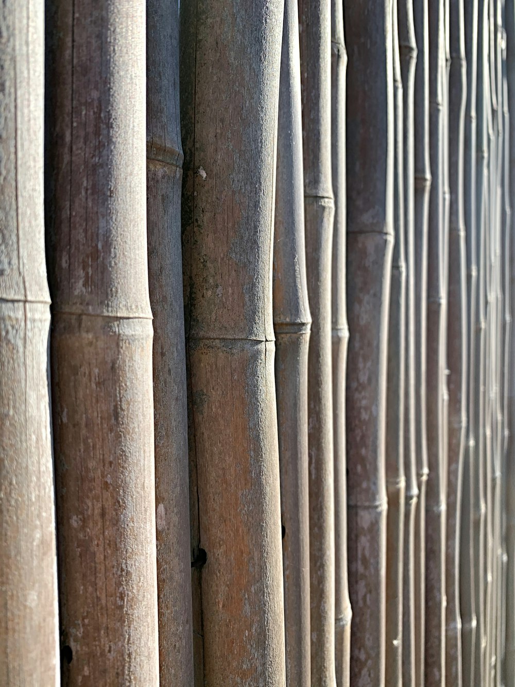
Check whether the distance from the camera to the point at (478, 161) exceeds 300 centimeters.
nope
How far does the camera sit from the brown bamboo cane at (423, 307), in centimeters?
157.4 centimeters
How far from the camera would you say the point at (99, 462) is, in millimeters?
977 millimeters
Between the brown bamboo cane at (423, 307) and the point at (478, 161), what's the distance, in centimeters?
43.0 centimeters
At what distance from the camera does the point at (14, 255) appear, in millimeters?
920 millimeters
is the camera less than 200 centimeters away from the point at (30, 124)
yep
